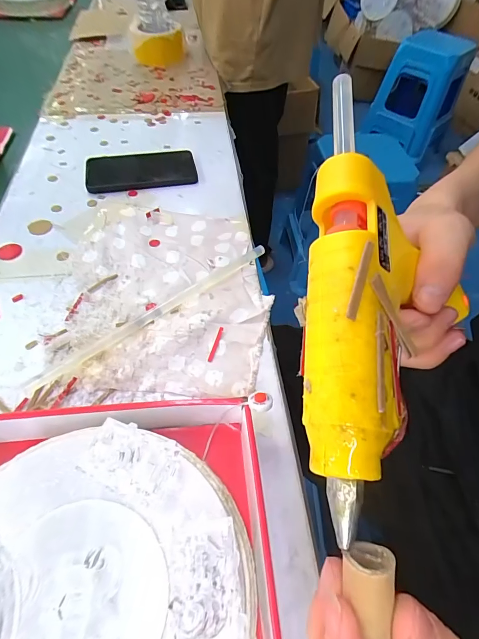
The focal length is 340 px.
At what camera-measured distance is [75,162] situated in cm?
52.9

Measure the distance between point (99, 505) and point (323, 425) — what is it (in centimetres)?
17.8

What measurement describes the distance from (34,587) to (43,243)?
14.48 inches

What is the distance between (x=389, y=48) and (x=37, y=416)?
9.515ft

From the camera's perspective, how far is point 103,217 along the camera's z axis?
46.1cm

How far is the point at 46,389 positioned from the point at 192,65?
0.777 m

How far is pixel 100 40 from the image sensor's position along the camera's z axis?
80.2cm

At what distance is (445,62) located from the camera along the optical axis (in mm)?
1642

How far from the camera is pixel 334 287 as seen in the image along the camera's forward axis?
0.466 ft

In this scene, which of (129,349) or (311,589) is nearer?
(311,589)

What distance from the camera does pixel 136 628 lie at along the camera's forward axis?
191 millimetres

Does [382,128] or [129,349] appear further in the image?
[382,128]

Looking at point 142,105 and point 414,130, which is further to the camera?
point 414,130

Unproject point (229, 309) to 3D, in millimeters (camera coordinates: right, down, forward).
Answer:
(-11, -12, 374)

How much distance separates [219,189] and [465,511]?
51.1 cm

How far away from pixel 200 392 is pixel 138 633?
0.556ft

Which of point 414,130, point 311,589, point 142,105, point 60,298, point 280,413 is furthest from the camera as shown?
point 414,130

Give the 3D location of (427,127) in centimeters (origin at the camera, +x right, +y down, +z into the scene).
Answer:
(101.3, -103.4, 182.3)

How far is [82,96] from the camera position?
65.7 centimetres

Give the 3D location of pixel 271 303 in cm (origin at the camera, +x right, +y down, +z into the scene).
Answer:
(3.6, -1.8, 37.8)

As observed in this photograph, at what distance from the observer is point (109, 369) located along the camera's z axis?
1.078ft

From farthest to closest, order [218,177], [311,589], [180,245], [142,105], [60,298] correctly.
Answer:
[142,105] > [218,177] > [180,245] > [60,298] > [311,589]

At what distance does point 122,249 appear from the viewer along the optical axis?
1.393 ft
